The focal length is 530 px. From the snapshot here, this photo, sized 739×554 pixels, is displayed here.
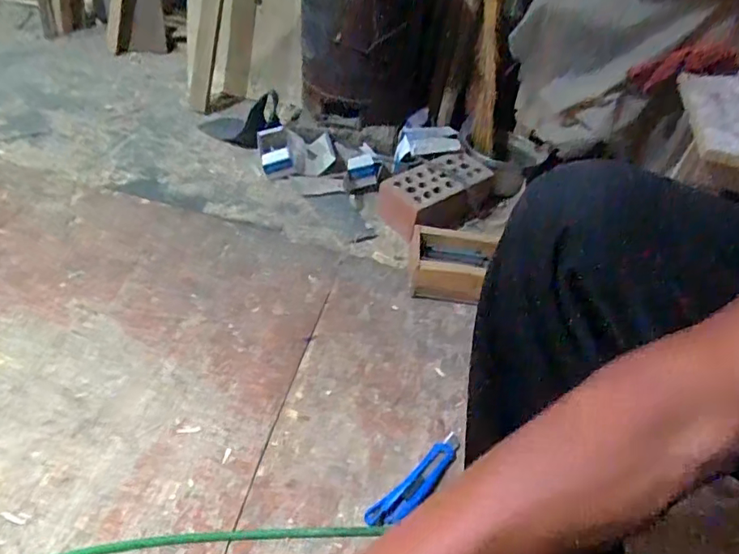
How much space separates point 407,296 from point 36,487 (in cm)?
58.6

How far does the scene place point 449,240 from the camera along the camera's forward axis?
0.96 metres

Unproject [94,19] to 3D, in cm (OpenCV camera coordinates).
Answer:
(-85.5, -80.0, 163.8)

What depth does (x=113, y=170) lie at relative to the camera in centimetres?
116.9

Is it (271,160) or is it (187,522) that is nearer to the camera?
(187,522)

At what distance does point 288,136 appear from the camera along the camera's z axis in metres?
1.21

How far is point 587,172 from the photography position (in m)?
1.04

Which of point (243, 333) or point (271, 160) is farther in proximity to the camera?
point (271, 160)

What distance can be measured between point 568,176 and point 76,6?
62.04 inches

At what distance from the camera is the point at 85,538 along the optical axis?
23.94 inches

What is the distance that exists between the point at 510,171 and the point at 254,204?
0.54 m

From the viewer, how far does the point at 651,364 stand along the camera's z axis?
30.5cm

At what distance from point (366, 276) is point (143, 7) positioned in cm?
126.0

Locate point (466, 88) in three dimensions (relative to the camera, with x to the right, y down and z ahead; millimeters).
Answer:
(203, -396, 1106)

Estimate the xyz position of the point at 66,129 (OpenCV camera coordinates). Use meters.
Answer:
(-0.720, -0.349, 1.250)

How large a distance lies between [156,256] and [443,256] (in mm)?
516

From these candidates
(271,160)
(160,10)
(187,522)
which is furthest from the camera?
(160,10)

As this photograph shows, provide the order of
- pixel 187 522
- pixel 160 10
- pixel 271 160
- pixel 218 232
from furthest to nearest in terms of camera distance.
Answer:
1. pixel 160 10
2. pixel 271 160
3. pixel 218 232
4. pixel 187 522

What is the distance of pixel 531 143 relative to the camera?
117.9cm

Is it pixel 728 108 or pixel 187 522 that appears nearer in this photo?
pixel 187 522

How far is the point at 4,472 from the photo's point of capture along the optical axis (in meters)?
0.65

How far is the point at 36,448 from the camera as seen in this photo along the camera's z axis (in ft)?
2.21

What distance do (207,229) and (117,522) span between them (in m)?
0.54
